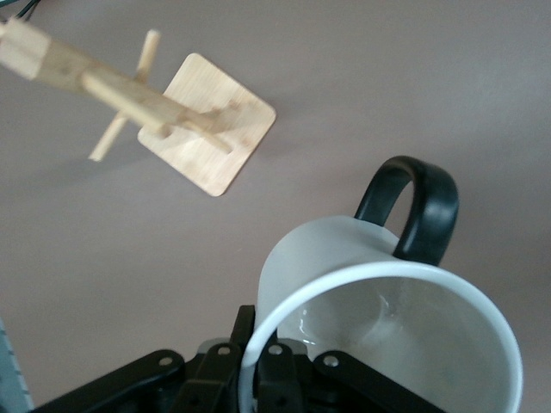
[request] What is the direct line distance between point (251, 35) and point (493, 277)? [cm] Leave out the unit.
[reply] 51.7
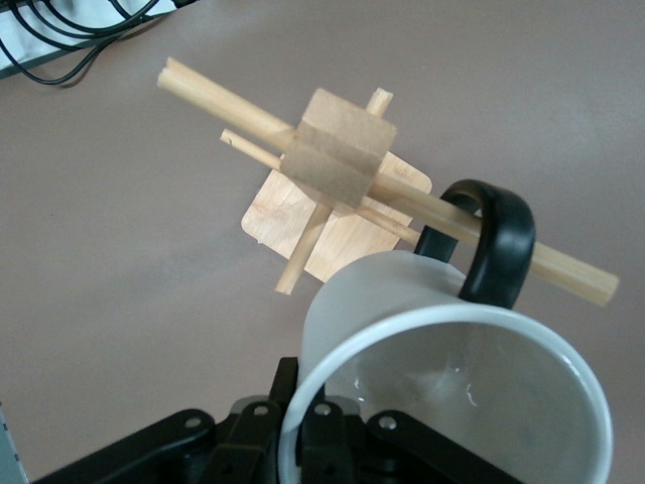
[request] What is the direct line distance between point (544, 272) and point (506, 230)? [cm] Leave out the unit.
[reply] 2.6
